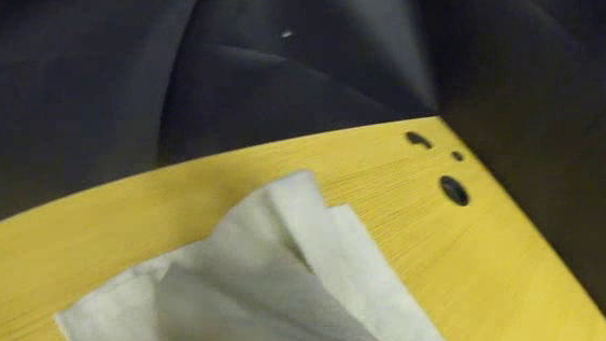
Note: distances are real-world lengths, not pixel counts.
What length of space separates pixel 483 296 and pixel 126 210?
0.373 metres

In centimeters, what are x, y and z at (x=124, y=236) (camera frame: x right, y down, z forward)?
(-14.2, 4.8, 23.7)

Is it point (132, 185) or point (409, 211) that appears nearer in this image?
point (132, 185)

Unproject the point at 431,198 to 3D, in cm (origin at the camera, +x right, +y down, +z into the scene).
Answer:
(16.2, 3.9, 41.3)

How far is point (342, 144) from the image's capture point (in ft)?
1.380

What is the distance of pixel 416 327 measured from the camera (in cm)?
25.8

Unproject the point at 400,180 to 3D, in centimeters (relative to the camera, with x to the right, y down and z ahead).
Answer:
(12.0, 1.3, 41.4)

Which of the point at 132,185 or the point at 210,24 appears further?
the point at 210,24

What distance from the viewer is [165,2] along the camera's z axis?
43.7cm

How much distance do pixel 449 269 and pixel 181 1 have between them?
55.6 centimetres

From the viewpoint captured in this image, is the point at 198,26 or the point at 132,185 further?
the point at 198,26

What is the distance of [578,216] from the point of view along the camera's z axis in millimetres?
390

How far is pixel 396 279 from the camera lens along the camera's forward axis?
0.963 ft

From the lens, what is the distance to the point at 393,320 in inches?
10.13

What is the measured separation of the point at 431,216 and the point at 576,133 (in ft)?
0.826

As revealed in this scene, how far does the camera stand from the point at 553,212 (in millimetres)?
428

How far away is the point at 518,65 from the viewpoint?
0.398m

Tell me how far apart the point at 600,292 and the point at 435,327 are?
37.5 centimetres

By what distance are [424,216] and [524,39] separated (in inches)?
12.31

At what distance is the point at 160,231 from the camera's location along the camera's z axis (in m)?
0.251

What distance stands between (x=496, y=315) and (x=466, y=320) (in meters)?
0.051
